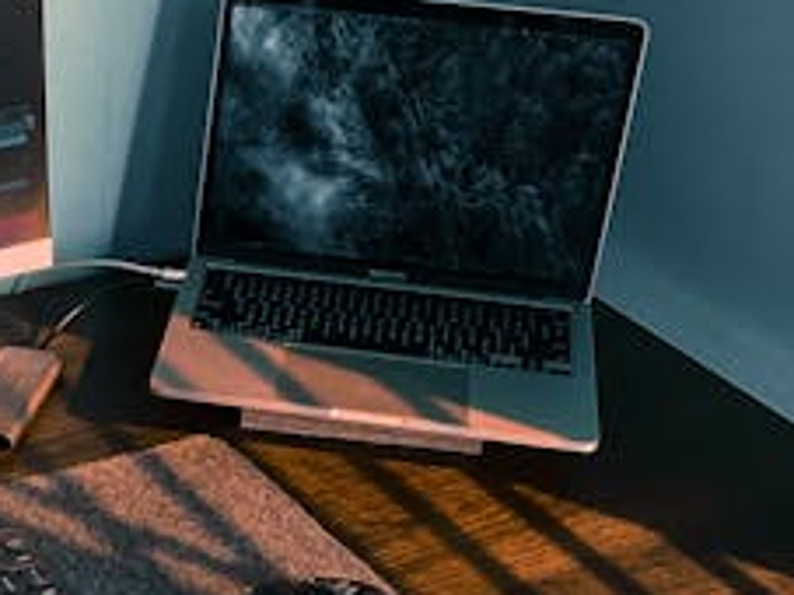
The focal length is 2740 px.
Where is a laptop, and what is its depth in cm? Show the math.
Position in the image: (403, 218)
Opposite edges: (299, 432), (505, 8)
Size in the image = sqrt((505 - 299)**2 + (432 - 8)**2) = 471 px
Physical size ~ 32.6 cm
Depth = focal length * physical size / size in the image = 2740 * 32.6 / 471 = 189.6 cm
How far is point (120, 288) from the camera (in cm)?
202.8
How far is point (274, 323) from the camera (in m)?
1.908
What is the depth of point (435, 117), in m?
1.890
